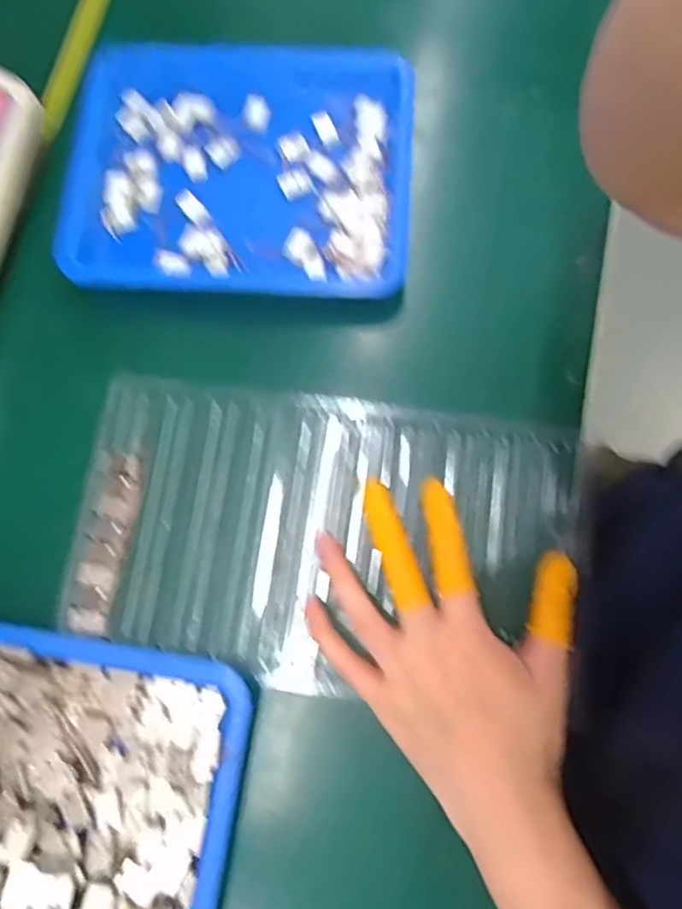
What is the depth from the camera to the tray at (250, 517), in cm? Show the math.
Opposite edges: (88, 471), (557, 540)
Real span across the line of sight ~ 27.4 cm
Apparent span = sqrt((557 - 88)**2 + (540 - 471)**2) = 474 px
Focal length ~ 610 px
Depth = focal length * real span / apparent span = 610 * 27.4 / 474 = 35.3 cm
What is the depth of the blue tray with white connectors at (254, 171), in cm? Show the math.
Opposite edges: (65, 173), (412, 171)
Real span across the line of sight ~ 22.7 cm
Apparent span = sqrt((412 - 65)**2 + (173 - 171)**2) = 347 px
Depth = focal length * real span / apparent span = 610 * 22.7 / 347 = 39.9 cm
